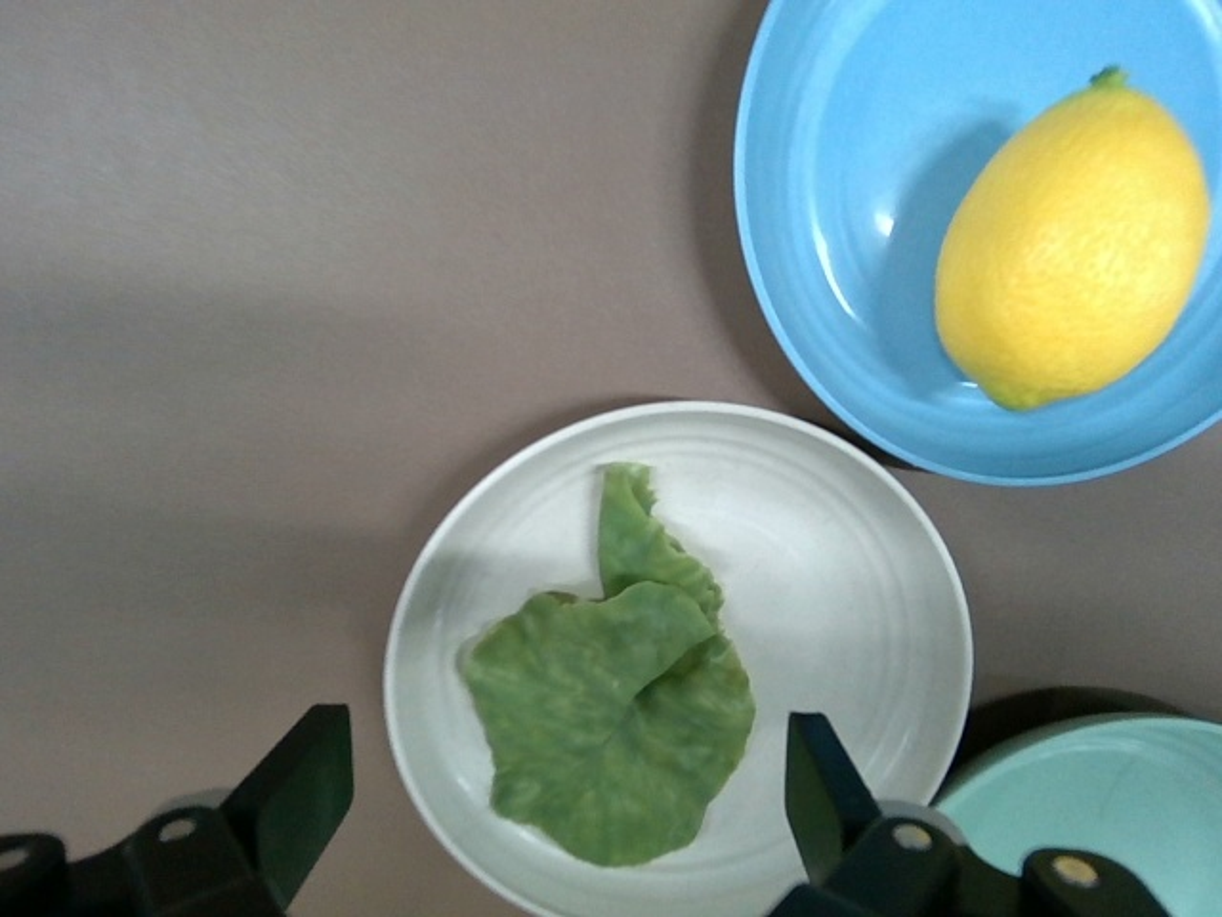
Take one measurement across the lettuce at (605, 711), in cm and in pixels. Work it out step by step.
Actual size: about 11.6 cm
Endpoints: (523, 824), (709, 572)
Apparent size = sqrt((709 - 523)^2 + (824 - 572)^2) = 313 px
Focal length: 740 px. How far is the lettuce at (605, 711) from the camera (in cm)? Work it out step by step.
Depth = focal length * actual size / apparent size = 740 * 11.6 / 313 = 27.4 cm
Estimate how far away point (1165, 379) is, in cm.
24.7
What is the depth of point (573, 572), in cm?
25.9
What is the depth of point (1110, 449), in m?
0.244
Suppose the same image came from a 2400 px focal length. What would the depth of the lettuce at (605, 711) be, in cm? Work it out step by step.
Depth = focal length * actual size / apparent size = 2400 * 11.6 / 313 = 88.9 cm
